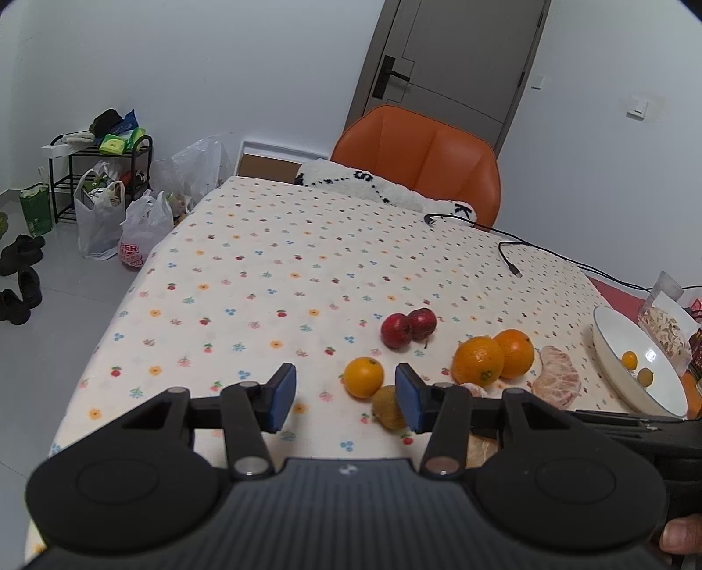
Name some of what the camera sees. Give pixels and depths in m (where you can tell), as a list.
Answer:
- white fluffy cushion [386,189]: 0.792 m
- white bowl [614,350]
- shelf [85,152]: 1.150 m
- orange chair [417,162]: 0.865 m

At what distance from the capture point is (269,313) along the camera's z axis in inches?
9.21

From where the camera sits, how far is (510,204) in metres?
1.505

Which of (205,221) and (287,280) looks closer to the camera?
(287,280)

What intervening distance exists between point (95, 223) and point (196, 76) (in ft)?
2.815

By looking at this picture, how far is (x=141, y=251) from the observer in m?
1.194

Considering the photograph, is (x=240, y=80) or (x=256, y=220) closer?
(x=256, y=220)

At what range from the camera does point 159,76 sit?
1.174 meters

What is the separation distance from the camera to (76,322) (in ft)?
3.200

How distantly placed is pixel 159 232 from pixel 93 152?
69.0cm

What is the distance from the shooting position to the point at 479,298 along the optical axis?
344 mm

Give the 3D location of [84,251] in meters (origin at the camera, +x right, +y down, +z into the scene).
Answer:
(-1.288, -0.209, 1.201)

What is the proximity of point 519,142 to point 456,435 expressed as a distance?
6.029 ft

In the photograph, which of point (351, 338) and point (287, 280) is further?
point (287, 280)

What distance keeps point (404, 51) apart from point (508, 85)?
625 mm

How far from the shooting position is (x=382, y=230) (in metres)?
0.414

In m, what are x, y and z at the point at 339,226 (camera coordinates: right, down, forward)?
(-0.011, -0.081, 0.388)

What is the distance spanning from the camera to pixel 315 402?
0.184 metres
